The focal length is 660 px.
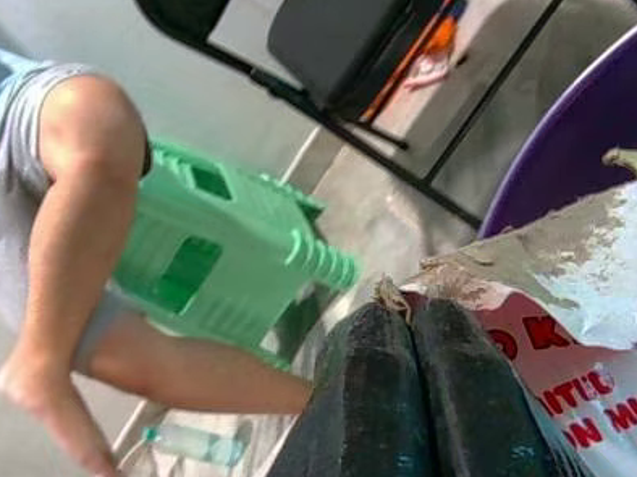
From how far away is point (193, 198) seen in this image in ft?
3.685

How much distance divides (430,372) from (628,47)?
0.237m

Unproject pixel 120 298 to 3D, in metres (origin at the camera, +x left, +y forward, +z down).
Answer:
(0.296, 0.994, 0.091)

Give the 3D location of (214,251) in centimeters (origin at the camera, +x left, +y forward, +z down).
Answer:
(18.6, 119.1, 2.5)

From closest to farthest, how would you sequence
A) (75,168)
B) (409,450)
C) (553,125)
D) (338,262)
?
1. (409,450)
2. (553,125)
3. (75,168)
4. (338,262)

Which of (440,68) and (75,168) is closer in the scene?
(75,168)

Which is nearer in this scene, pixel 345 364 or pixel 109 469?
pixel 345 364

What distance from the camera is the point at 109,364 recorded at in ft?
3.128

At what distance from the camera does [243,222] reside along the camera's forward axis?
1163mm

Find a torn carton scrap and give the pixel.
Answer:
(597, 241)

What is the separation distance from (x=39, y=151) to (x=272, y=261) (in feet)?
1.425

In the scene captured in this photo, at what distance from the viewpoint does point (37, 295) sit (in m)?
0.891

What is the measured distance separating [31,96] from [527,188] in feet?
2.771

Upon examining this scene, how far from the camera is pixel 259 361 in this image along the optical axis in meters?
1.100

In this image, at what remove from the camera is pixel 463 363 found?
0.073 metres

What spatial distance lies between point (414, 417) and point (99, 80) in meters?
0.960

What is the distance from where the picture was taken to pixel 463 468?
60 millimetres

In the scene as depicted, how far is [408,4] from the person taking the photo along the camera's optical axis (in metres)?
0.875
